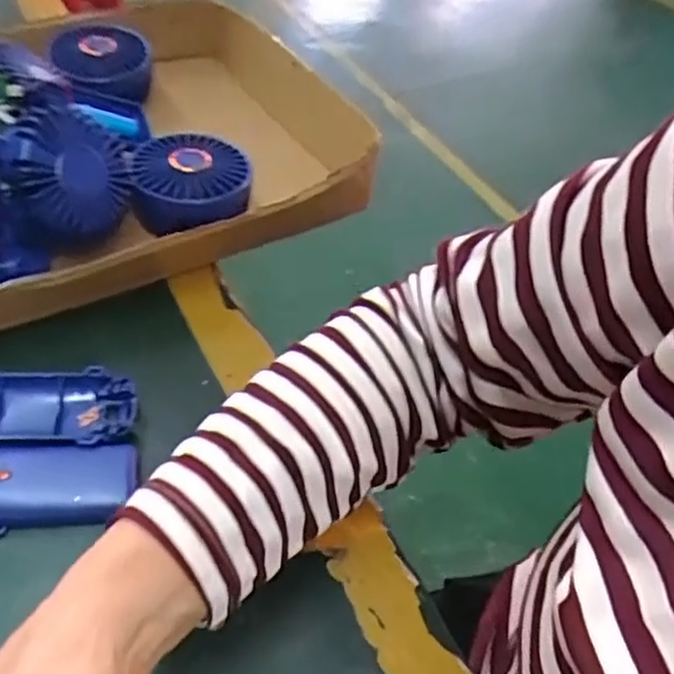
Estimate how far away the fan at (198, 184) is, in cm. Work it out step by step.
Edge pixels: (130, 179), (252, 179)
Real size ~ 8.6 cm
Size in pixels = 252 - 130 = 122 px
Focal length ~ 680 px
Depth = focal length * real size / size in pixels = 680 * 8.6 / 122 = 47.9 cm
